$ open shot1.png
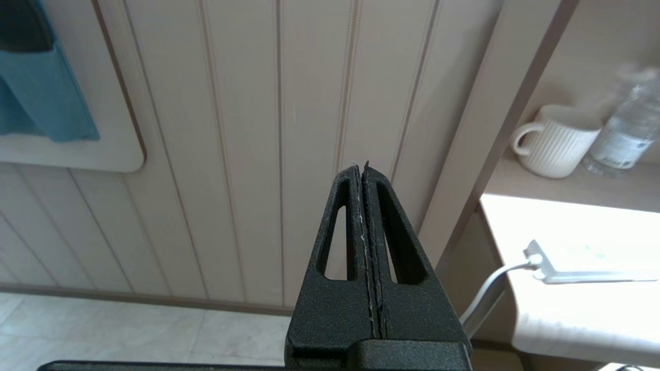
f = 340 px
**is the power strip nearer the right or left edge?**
right

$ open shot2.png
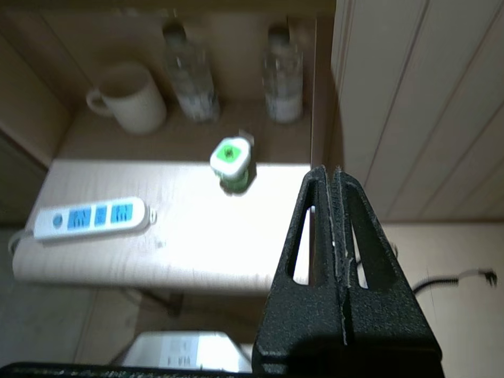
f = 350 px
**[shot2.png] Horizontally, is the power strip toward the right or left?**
left

